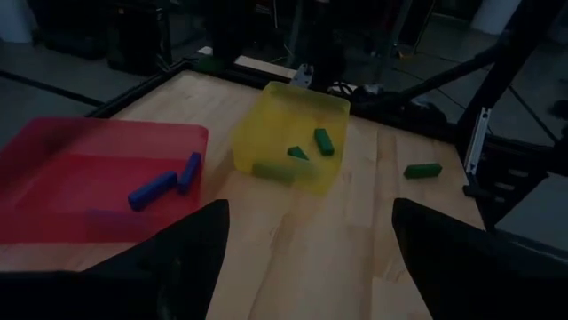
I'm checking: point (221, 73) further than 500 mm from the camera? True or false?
True
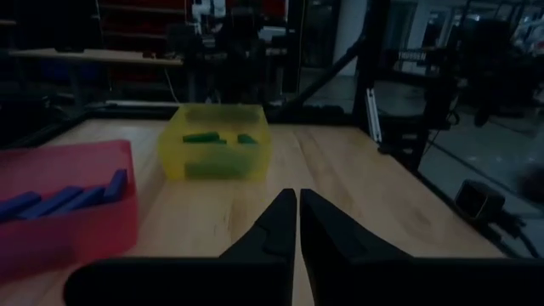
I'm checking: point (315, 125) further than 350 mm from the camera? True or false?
True
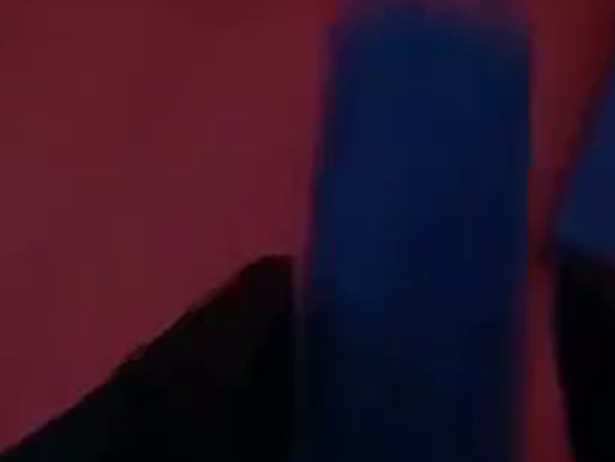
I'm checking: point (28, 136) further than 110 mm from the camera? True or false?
True
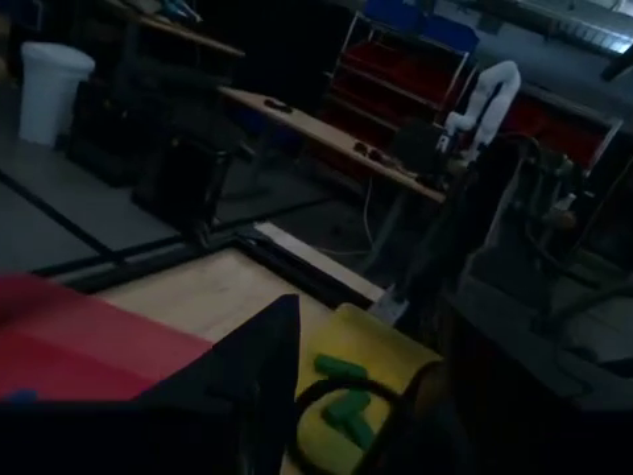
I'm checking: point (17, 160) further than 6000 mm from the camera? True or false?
False
